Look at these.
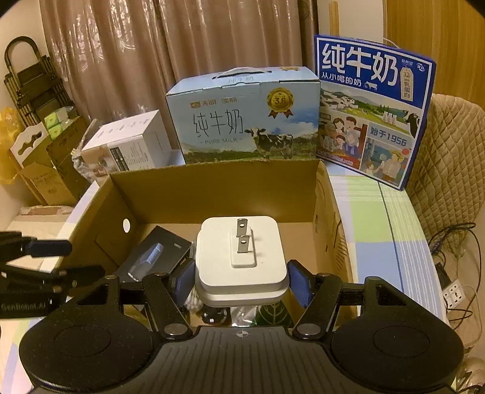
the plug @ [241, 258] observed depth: 124 millimetres.
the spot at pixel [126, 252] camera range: 361 millimetres.
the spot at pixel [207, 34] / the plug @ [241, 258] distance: 1292 millimetres.
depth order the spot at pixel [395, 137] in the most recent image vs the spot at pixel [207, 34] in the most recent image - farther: The spot at pixel [207, 34] in the most recent image.
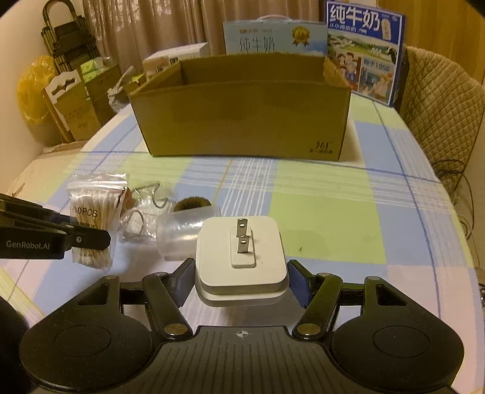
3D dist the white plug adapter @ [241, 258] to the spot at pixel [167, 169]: 284 millimetres.
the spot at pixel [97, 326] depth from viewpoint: 51 millimetres.
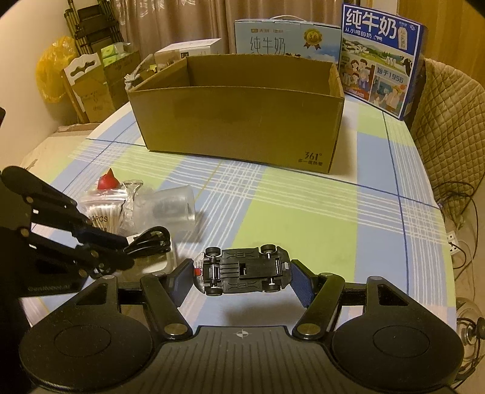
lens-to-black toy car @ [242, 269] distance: 133 millimetres.
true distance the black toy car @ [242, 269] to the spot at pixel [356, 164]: 309 millimetres.
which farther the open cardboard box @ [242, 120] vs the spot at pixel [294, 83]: The spot at pixel [294, 83].
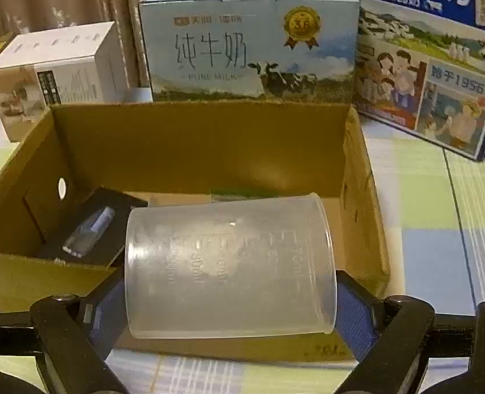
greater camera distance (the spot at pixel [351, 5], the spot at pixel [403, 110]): The spot at pixel [403, 110].
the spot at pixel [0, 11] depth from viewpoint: 1426 millimetres.
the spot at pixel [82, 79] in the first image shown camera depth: 1122 millimetres.
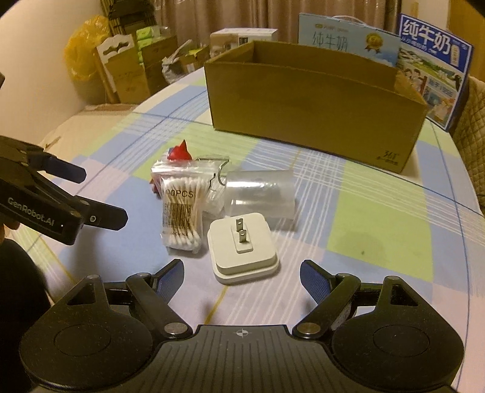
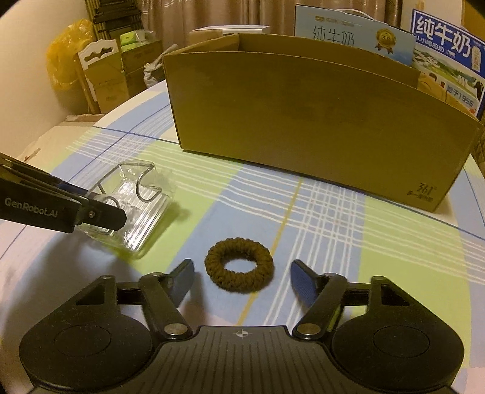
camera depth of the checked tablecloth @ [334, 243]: 185 millimetres.
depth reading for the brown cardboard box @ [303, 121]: 193 millimetres.
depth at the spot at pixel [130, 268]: 169 millimetres.
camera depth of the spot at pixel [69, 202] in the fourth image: 491 millimetres.
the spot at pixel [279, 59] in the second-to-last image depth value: 414 millimetres.
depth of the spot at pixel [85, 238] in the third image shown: 160 millimetres.
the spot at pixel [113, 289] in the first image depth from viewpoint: 73 millimetres.
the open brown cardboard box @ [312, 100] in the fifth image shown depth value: 274 millimetres.
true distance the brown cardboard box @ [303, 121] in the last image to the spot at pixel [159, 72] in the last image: 1056 millimetres.
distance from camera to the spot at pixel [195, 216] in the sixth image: 208 millimetres.
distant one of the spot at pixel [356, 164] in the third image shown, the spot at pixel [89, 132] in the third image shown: The spot at pixel [89, 132] in the third image shown.
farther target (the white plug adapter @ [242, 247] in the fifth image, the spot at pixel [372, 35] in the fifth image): The spot at pixel [372, 35] in the fifth image.
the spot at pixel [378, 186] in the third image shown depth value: 310 millimetres.
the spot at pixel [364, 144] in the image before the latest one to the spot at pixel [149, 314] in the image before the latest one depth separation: 227 millimetres.
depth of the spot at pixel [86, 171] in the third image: 381 millimetres.
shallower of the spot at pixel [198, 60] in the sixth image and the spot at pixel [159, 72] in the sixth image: The spot at pixel [198, 60] in the sixth image.
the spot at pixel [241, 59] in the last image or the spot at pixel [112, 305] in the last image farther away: The spot at pixel [241, 59] in the last image.
